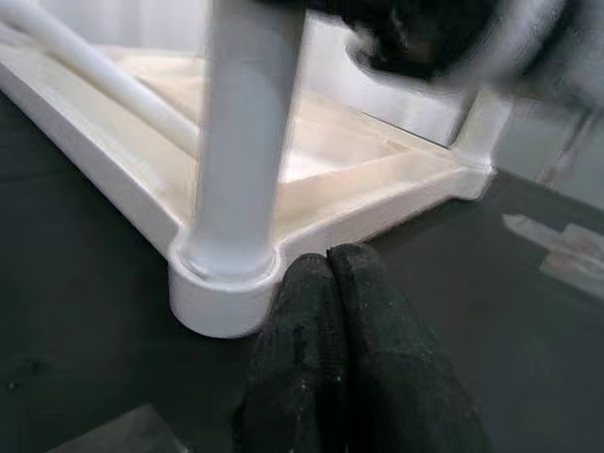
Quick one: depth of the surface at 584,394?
~21.8 cm
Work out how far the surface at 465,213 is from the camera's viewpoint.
~40.6 cm
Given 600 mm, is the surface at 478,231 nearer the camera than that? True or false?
true
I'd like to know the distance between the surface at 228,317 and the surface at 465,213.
~30.9 cm
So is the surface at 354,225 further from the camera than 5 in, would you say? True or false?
true
